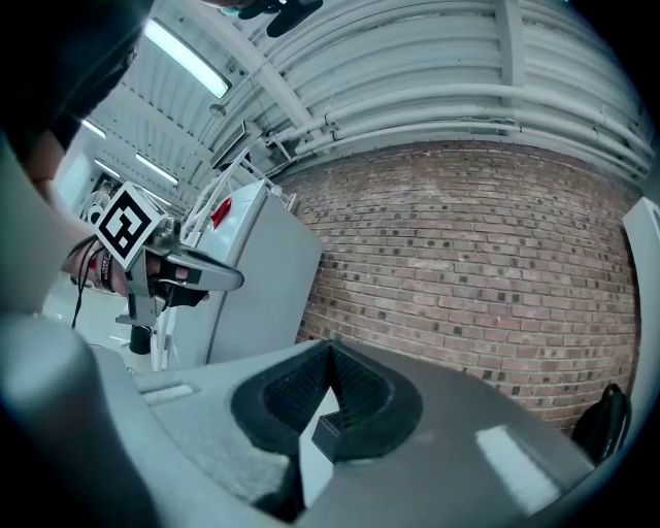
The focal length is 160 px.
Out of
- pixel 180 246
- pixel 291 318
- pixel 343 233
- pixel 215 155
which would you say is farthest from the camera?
pixel 215 155

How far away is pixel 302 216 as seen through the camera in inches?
56.52

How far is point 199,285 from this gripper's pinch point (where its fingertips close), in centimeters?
16.1

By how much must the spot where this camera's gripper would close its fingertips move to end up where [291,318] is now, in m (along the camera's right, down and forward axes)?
(-0.202, 0.263, 0.778)

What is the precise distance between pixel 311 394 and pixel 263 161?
248.9 cm

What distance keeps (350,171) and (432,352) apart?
4.945 ft

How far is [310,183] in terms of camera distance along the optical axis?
1.596 m

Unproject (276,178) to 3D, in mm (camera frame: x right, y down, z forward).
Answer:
(-729, -1234, 2085)

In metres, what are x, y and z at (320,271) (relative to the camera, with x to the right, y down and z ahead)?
(-0.048, 0.055, 1.088)

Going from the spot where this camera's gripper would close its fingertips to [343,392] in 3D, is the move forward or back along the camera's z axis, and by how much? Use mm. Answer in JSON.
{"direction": "back", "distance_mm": 20}

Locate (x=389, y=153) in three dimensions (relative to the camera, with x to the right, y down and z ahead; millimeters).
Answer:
(565, -1008, 1216)

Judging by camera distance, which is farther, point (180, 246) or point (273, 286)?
point (273, 286)

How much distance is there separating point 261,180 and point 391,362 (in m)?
0.745

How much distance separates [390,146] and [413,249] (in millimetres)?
1114

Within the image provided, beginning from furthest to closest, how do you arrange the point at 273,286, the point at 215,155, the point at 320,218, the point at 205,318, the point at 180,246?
1. the point at 215,155
2. the point at 320,218
3. the point at 273,286
4. the point at 205,318
5. the point at 180,246

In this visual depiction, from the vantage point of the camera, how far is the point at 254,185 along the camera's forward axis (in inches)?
24.70

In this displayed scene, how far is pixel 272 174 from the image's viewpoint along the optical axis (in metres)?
2.029

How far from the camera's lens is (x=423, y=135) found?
1.040 meters

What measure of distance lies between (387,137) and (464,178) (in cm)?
79.3

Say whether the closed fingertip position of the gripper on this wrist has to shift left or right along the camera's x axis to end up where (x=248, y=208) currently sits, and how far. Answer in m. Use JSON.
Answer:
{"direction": "left", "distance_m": 0.305}

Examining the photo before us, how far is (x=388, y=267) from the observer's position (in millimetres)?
866

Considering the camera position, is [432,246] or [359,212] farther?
[359,212]

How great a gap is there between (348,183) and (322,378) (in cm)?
145.7

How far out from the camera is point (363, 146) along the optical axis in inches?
53.38

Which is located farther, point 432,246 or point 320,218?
point 320,218

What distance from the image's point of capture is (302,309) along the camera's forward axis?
96.8 centimetres

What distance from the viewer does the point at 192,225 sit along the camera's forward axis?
126.5 cm
